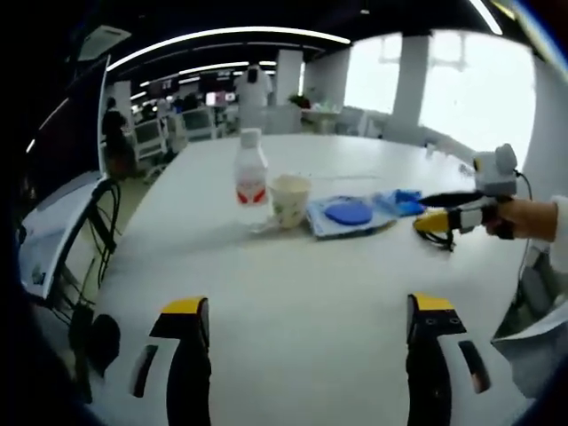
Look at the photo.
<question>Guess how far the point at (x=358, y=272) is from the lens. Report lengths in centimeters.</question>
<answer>About 27.6cm.</answer>
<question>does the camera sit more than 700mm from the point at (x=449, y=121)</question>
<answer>Yes.</answer>
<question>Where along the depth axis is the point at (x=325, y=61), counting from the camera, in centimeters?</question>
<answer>About 411.8cm.</answer>
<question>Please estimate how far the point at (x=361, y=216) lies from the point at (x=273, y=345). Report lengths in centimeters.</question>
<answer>About 29.0cm.</answer>
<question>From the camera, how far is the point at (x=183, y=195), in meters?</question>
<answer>About 0.417m.</answer>
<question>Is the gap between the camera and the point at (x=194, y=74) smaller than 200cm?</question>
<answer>No.</answer>
